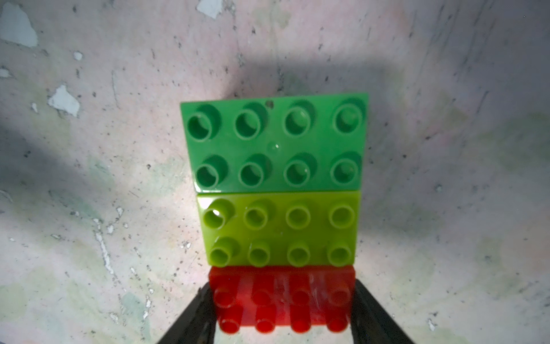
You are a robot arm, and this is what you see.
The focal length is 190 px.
Can you tell me how I should move the hand, sideways, vertically and forward or back, to get to the green brick at pixel (287, 144)? -> 3 mm to the right / 67 mm up / 3 mm forward
